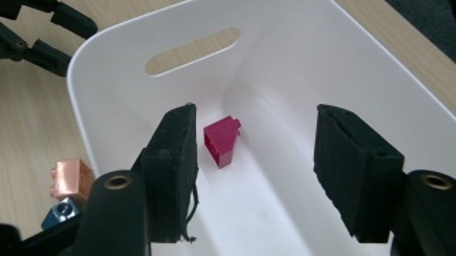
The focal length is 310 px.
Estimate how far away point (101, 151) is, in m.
0.171
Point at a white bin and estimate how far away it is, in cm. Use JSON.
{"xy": [385, 73], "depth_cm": 20.2}
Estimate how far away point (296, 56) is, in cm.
26.8
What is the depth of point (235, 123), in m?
0.286
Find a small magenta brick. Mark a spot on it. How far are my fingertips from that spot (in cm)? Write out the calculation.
Where the fingertips would meet: pixel (254, 125), depth ≈ 11.2 cm
Small magenta brick: pixel (223, 141), depth ≈ 27.5 cm
Ahead = object depth - fingertip depth = 27.5 - 11.2 = 16.3 cm
Right of the fingertips ≈ -1.4 cm
Down from the fingertips ≈ 2.4 cm
Total distance = √(ahead² + right² + down²) = √(16.3² + (-1.4)² + 2.4²) = 16.5 cm
